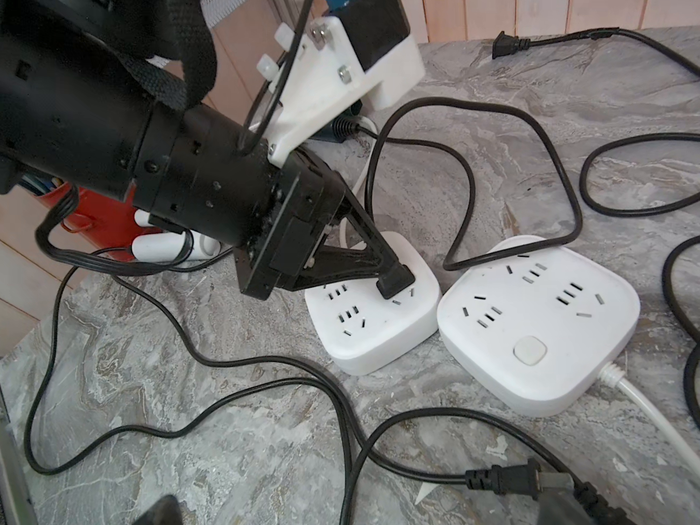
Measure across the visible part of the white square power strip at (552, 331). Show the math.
Physical size ≈ 9.6 cm
Endpoints: (479, 266), (598, 372)
Size in pixels = √((598 − 479)² + (372 − 266)²) = 159 px
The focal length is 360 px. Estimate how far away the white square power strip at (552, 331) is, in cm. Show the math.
Distance = focal length × physical size / size in pixels = 360 × 9.6 / 159 = 21.7 cm
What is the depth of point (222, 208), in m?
0.174
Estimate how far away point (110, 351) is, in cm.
41.2
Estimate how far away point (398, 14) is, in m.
0.168
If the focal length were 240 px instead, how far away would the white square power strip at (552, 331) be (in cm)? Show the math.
Distance = focal length × physical size / size in pixels = 240 × 9.6 / 159 = 14.5 cm
